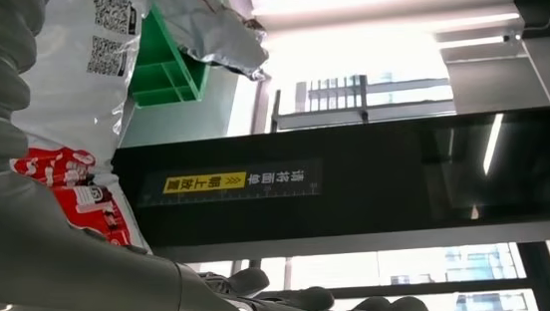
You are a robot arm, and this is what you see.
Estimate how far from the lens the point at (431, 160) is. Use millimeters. Approx. 431 mm.
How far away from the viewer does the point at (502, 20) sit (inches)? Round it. Approx. 160 in.
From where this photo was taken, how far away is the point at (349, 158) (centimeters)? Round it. Approx. 46 cm.
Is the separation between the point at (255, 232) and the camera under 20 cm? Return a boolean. False
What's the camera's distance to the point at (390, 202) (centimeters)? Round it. Approx. 41 cm.
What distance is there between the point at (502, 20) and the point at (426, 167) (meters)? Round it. Approx. 4.39 m.
